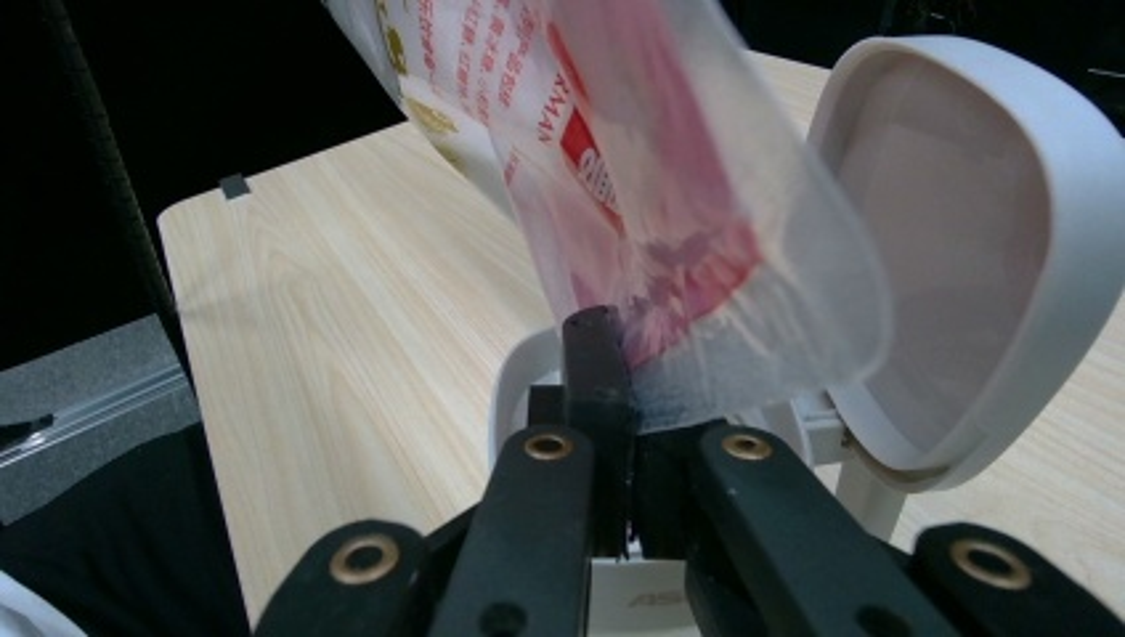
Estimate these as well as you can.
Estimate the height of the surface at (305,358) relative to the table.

0 mm

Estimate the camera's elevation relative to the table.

216 mm

